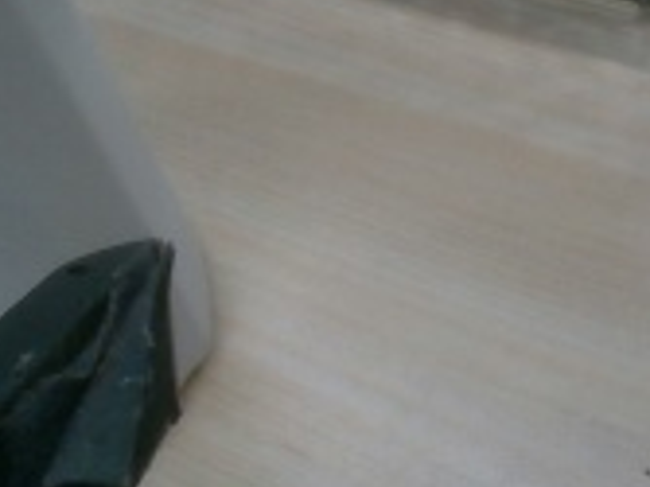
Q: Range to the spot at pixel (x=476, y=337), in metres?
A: The depth is 0.175 m.
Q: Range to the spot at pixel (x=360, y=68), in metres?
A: The depth is 0.237 m.
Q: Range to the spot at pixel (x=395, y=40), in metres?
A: The depth is 0.242 m.
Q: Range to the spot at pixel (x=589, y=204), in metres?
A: The depth is 0.191 m.
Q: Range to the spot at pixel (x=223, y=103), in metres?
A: The depth is 0.239 m.
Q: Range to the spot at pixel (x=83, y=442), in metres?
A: The depth is 0.076 m.
